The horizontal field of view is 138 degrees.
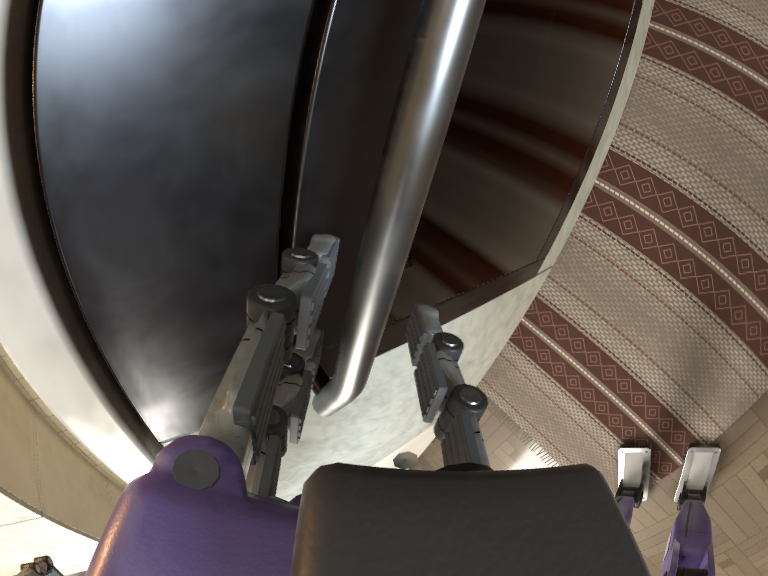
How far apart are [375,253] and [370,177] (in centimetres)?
6.1

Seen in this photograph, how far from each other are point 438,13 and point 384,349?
28.1 centimetres

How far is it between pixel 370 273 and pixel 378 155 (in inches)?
2.82

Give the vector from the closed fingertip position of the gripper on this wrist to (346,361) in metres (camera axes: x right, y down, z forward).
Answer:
(-0.014, 0.020, 0.022)

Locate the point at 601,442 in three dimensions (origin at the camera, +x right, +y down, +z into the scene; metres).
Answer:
(0.612, 0.435, 0.678)

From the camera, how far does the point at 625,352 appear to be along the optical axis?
60.6cm

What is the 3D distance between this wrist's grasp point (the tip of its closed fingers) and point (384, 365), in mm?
208

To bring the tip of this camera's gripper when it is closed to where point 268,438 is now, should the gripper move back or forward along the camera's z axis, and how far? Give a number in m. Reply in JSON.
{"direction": "back", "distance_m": 0.046}

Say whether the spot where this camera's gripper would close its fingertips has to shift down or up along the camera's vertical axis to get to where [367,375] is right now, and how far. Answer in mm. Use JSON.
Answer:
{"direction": "down", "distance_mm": 32}

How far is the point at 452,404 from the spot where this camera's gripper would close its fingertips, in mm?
60

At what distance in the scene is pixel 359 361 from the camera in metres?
0.172

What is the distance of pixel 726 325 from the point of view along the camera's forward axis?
1.292 feet

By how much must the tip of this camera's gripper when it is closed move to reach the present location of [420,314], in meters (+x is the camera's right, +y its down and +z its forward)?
(0.026, -0.008, 0.006)

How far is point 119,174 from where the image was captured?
3.44 inches

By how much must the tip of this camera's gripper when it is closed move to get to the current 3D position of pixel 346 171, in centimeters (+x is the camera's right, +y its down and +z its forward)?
(-1.2, -8.2, 0.6)

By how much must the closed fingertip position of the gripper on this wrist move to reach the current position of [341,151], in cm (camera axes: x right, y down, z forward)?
(-1.4, -8.9, -0.4)

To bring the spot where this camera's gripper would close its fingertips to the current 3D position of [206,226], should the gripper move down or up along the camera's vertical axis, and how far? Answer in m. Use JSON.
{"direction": "up", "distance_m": 0.049}

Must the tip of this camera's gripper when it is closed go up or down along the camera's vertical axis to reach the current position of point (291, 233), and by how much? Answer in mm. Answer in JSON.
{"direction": "up", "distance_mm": 50}

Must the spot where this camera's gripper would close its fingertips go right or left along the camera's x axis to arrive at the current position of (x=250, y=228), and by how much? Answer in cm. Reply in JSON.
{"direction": "left", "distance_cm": 5.8}

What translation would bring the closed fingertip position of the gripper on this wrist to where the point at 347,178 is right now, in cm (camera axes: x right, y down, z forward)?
(-1.2, -7.9, 0.9)
